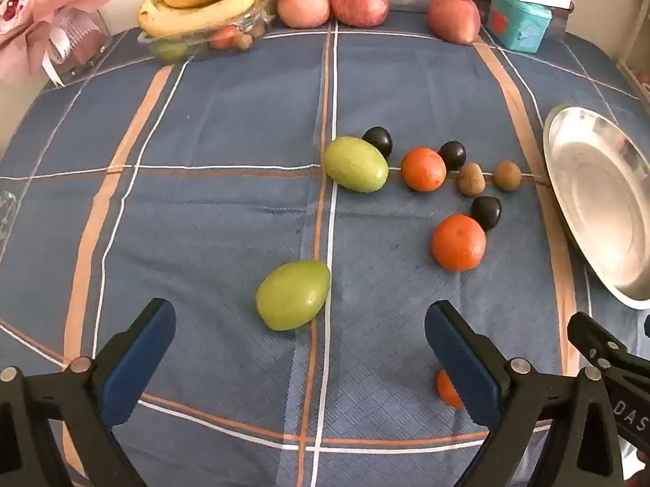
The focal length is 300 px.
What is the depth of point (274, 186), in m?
0.241
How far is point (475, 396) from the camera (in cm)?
6.3
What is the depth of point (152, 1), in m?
0.316
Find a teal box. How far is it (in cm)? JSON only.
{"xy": [519, 25], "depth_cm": 26.3}
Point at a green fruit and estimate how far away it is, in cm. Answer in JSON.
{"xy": [291, 295], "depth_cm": 17.1}
